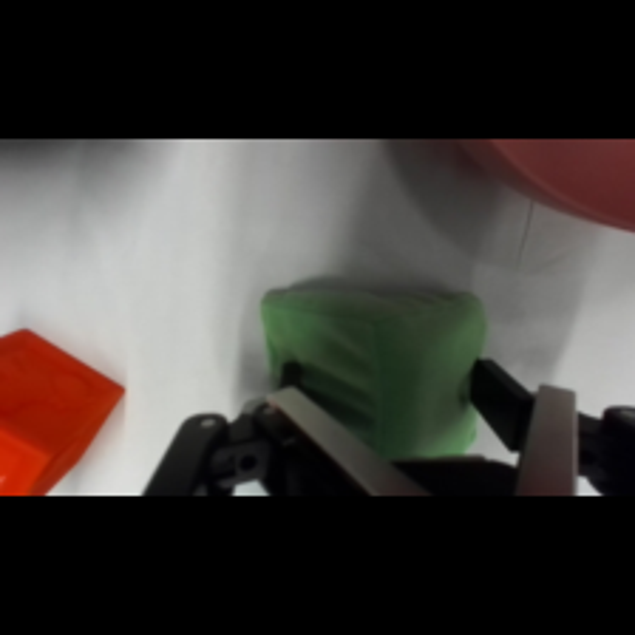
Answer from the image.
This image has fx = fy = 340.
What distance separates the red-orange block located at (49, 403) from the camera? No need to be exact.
14 cm
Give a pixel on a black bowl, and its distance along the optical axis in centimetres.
No black bowl visible
